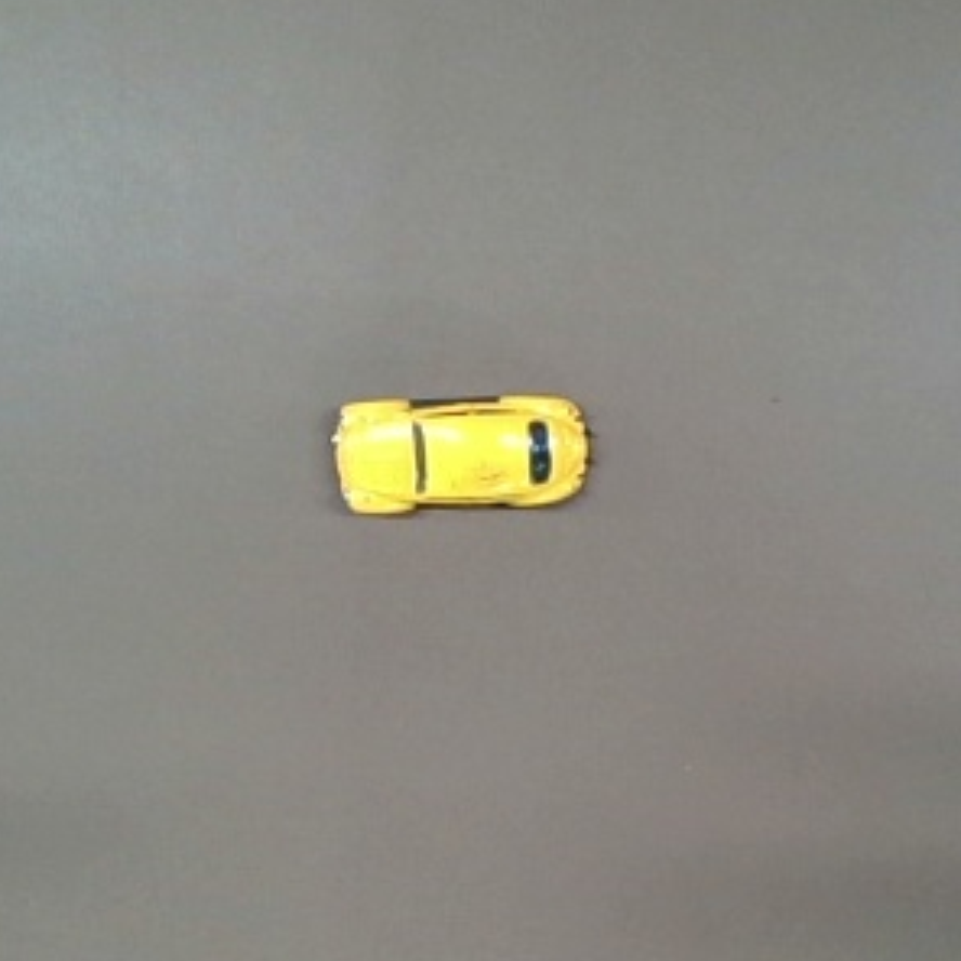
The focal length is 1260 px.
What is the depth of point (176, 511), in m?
0.560
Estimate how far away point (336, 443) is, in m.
0.544
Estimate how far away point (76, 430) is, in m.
0.553
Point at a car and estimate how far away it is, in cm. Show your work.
Pixel: (456, 456)
Edge pixels: (336, 459), (589, 452)
Span in the image = √((589 - 336)² + (459 - 452)²) = 253 px
True span ≈ 10.7 cm
Distance = focal length · true span / span in the image = 1260 · 10.7 / 253 = 53.3 cm
